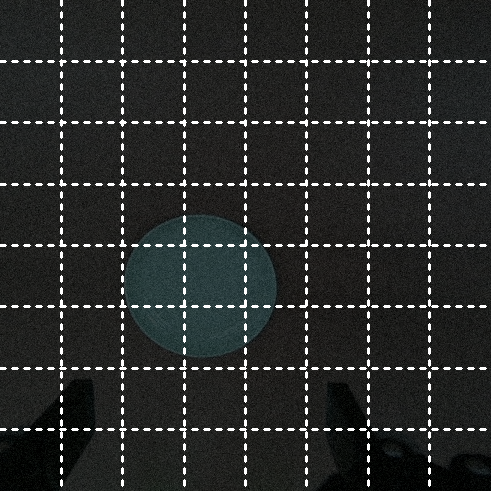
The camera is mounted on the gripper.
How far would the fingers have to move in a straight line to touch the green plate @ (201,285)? My estimate: 14.8 in.
